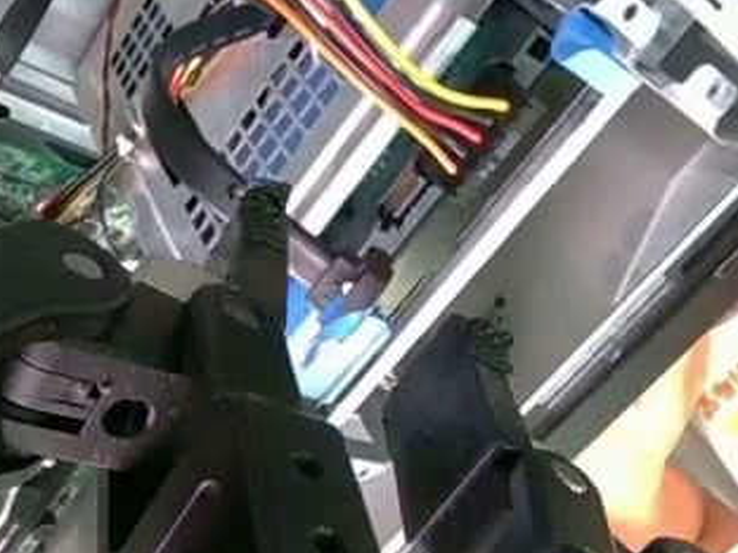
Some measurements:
the spot at [649, 119] depth (from camera) (metres):
0.261
the spot at [651, 254] z-depth (metres):
0.237
estimated depth of the spot at [691, 490] (metres):
0.735
viewer distance to the spot at [587, 95] (metres):
0.205
the spot at [22, 298] z-depth (metres):
0.093
